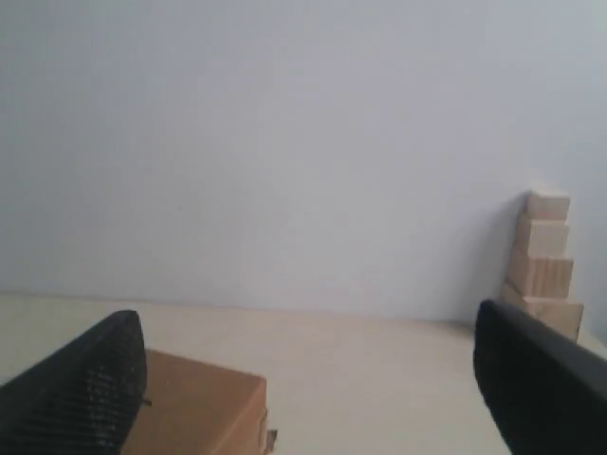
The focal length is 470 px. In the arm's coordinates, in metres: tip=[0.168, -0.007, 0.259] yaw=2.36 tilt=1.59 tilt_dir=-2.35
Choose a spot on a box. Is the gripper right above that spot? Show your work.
Box: pixel (200, 409)
Spot straight below the gripper: below the image
Offset right in the image ≈ -0.062 m
Offset up in the image ≈ 0.195 m
Image right, in the arm's axes = (cos(yaw), sin(yaw)) = (cos(2.36), sin(2.36)) = (-0.710, 0.704)
Image up, in the arm's axes = (-sin(yaw), cos(yaw)) = (-0.704, -0.710)
Move = offset right * image right + offset up * image up = -0.062 * (-0.710, 0.704) + 0.195 * (-0.704, -0.710) = (-0.093, -0.182) m
New position = tip + move = (0.168, -0.007) + (-0.093, -0.182) = (0.075, -0.189) m
Length of the move = sqrt((-0.093)^2 + (-0.182)^2) = 0.204 m
Lined up (within 0.02 m)? 0.204 >= 0.02, so no
